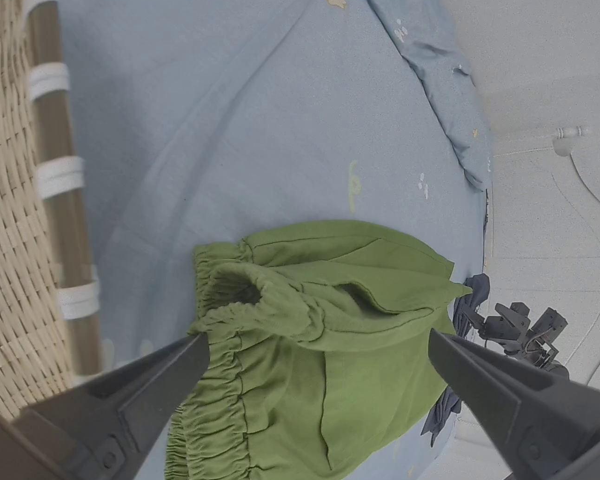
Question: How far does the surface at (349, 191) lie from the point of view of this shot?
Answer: 8.8 in

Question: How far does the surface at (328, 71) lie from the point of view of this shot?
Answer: 8.0 in

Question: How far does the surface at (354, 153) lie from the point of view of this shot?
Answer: 9.0 in

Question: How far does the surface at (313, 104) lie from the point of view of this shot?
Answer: 7.5 in

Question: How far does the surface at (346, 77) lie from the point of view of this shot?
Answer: 8.7 in

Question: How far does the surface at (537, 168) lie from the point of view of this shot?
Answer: 30.2 in

